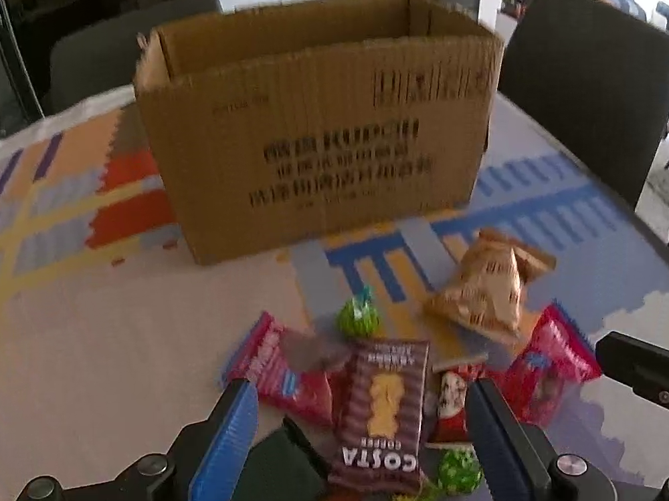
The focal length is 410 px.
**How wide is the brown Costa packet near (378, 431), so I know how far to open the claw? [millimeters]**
Probably around 43 millimeters.

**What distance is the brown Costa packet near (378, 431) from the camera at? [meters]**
It's 0.203 meters away.

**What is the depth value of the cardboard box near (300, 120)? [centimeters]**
About 22.8 centimeters.

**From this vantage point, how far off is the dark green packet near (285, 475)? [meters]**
That's 0.197 meters.

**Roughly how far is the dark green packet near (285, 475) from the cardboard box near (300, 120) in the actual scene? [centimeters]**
I get 20.0 centimeters.

